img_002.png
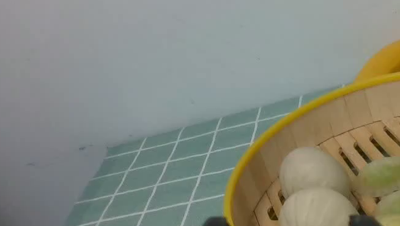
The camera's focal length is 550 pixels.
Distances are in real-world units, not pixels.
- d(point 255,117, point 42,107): 10 in
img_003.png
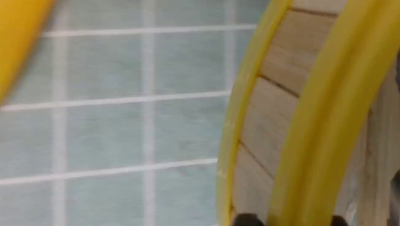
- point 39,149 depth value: 12 in
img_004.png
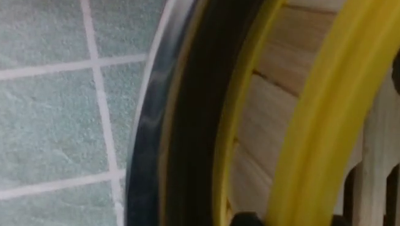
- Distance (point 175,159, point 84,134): 3 in
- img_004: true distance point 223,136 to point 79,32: 3 in
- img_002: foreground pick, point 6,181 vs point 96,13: Point 96,13
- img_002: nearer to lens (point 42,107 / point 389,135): Point 389,135
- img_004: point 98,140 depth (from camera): 7 in
